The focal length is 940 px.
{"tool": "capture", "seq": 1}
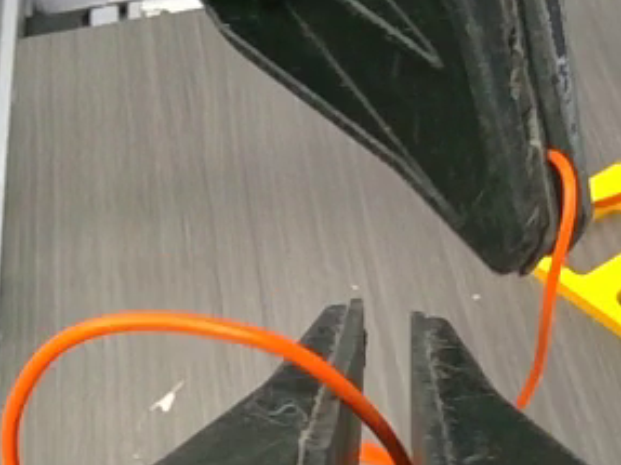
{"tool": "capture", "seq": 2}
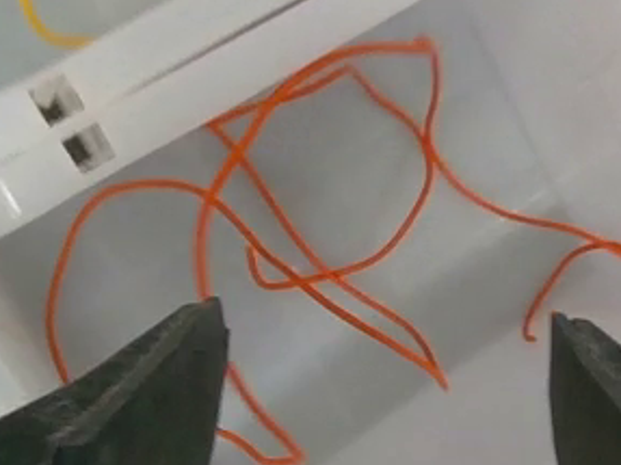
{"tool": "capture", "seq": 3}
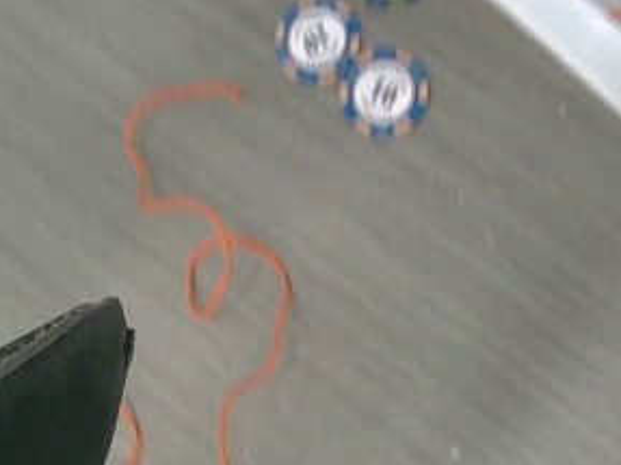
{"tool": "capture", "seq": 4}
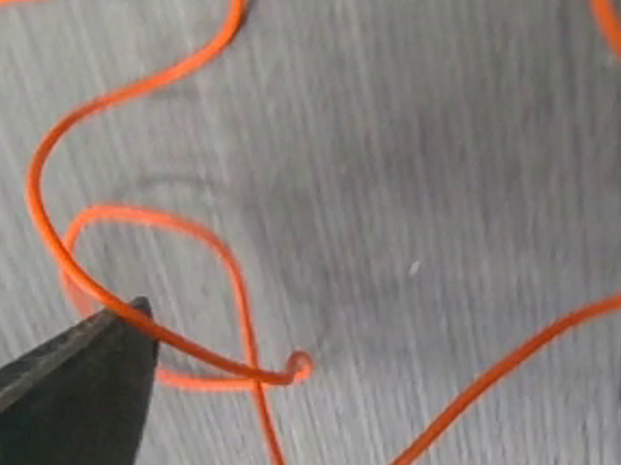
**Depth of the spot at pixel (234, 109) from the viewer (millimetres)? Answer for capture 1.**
Approximately 661 mm

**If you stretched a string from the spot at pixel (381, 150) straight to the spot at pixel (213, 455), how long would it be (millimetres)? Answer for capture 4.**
Approximately 97 mm

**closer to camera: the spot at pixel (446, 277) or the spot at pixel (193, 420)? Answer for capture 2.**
The spot at pixel (193, 420)

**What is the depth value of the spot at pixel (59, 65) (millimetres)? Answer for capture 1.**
Approximately 708 mm

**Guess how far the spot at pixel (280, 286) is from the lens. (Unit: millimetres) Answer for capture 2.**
Approximately 256 mm

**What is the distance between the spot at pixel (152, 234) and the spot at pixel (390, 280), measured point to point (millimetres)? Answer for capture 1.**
Approximately 157 mm

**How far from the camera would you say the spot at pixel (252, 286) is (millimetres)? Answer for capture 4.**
Approximately 186 mm

